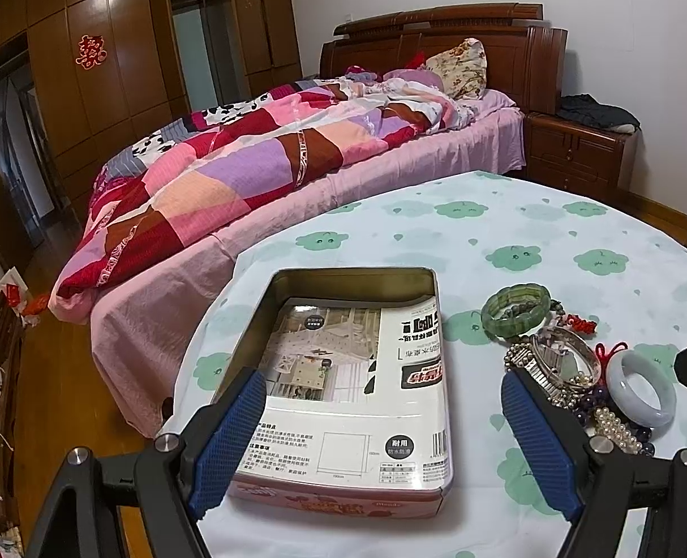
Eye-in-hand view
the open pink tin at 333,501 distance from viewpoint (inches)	6.4
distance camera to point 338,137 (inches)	42.3
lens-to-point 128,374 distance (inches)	29.2
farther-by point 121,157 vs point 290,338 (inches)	49.3
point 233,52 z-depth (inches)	106.5
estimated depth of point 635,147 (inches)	46.2
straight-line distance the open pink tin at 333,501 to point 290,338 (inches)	6.5
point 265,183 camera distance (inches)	36.1
